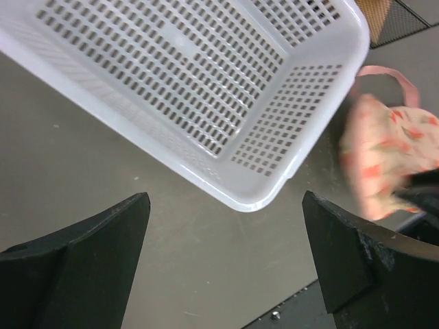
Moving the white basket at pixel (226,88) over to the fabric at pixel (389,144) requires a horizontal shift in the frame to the right.
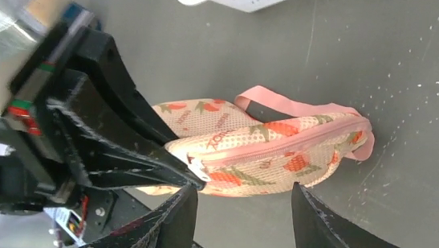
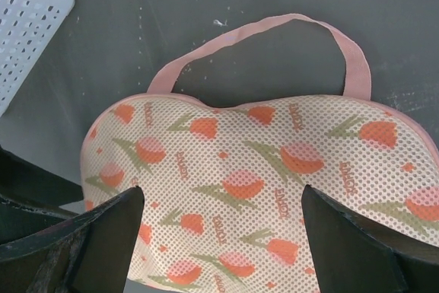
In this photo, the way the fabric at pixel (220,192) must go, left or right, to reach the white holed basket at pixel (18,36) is left.
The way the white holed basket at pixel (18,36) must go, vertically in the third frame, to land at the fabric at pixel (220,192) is down.
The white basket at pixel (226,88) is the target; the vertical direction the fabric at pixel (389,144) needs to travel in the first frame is up.
